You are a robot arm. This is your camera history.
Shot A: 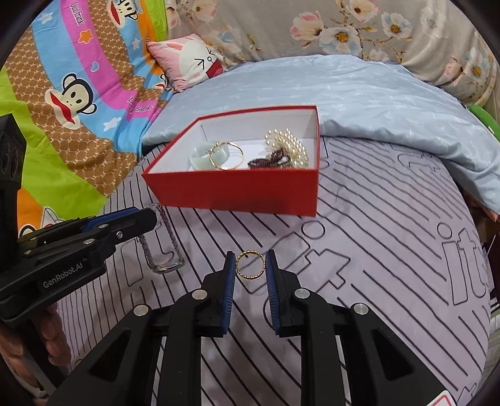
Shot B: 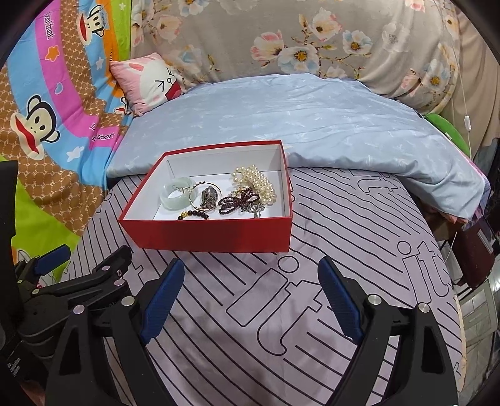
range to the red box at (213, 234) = 219 mm
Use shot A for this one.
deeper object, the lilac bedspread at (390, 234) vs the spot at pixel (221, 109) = the spot at pixel (221, 109)
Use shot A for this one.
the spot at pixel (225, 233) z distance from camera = 221 mm
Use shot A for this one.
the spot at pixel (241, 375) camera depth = 119 mm
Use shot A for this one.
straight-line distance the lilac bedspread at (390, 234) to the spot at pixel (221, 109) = 431 mm
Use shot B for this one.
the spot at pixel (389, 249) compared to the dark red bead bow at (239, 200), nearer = the spot at pixel (389, 249)
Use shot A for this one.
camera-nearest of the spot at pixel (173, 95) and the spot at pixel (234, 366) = the spot at pixel (234, 366)
